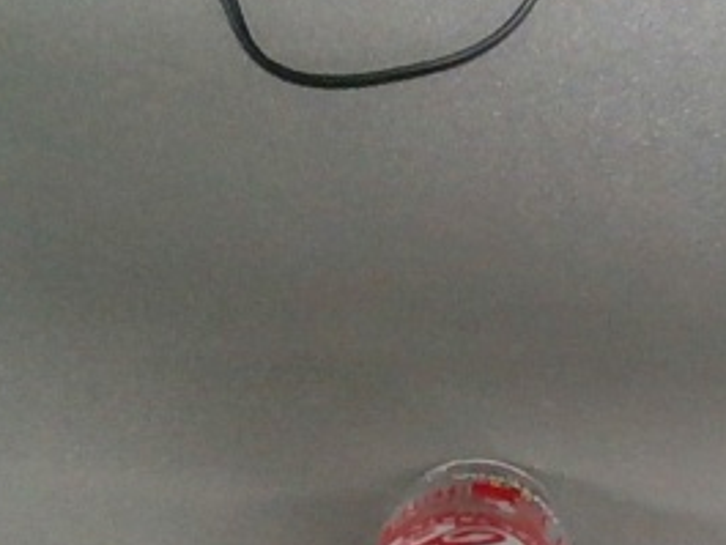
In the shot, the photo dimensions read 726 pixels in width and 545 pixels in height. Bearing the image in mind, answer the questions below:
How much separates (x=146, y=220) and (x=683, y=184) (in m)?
0.151

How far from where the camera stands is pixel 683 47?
291mm

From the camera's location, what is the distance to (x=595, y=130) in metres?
0.294

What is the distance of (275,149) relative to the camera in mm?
306

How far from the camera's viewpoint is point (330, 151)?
304 millimetres

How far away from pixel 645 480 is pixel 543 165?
3.68 inches

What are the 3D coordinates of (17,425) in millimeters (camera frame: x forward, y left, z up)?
(316, 99, -45)

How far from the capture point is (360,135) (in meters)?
0.303

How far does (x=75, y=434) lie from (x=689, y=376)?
0.177 m

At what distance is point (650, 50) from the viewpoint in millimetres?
292

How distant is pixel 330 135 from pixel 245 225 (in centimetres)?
3.5

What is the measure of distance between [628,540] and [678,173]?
0.105 m

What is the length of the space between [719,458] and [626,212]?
2.95 inches

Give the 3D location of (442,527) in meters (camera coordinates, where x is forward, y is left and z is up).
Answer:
(0.210, -0.016, -0.052)

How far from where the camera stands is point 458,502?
0.249 metres

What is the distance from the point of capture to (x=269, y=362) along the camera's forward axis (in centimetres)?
30.6

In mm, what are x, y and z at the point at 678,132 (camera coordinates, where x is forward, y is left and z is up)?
(291, -87, 39)

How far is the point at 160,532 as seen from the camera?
30.9 centimetres
